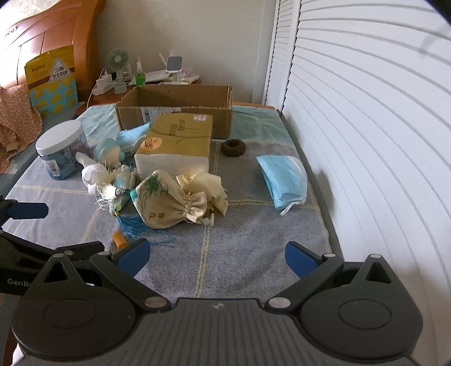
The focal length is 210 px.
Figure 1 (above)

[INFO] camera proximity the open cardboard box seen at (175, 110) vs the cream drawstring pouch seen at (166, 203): The cream drawstring pouch
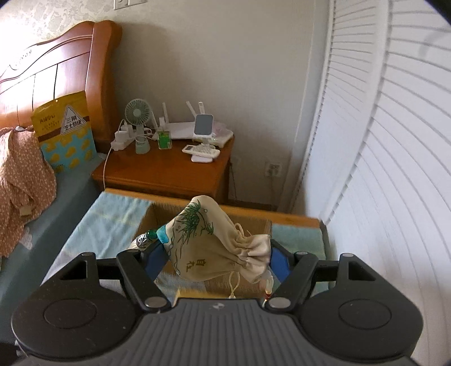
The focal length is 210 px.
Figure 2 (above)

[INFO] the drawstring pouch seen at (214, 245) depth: 12.7 centimeters
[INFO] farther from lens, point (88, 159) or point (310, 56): Point (88, 159)
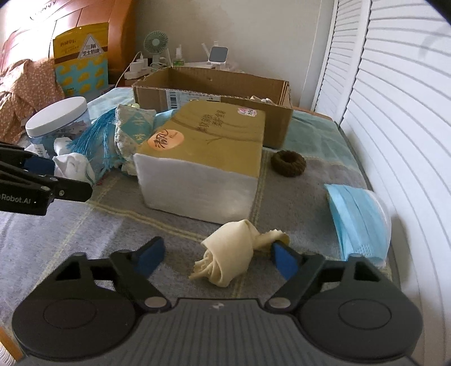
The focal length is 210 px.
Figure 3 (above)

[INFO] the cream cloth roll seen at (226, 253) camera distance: 13.0 centimeters
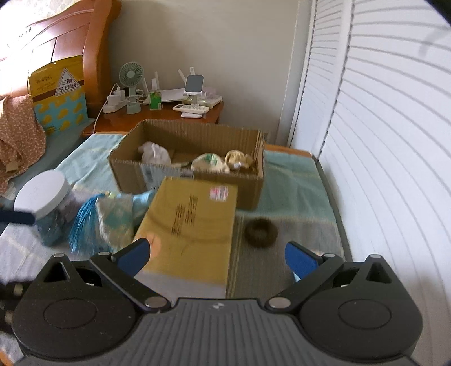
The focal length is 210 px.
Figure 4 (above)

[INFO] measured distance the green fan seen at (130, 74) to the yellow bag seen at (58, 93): 32.5 centimeters
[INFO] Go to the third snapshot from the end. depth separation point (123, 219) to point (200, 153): 27.6 centimeters
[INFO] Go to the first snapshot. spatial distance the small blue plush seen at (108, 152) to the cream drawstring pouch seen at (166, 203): 14.8 centimeters
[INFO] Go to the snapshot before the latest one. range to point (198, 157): 15.0 centimeters
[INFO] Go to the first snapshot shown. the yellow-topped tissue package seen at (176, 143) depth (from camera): 26.4 centimeters
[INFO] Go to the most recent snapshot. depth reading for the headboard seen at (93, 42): 61.0 centimeters
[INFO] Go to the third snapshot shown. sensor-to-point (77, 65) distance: 59.7 centimeters
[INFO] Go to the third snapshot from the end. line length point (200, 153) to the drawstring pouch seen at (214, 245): 62.8 centimeters
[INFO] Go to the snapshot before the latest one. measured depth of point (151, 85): 30.4 centimeters
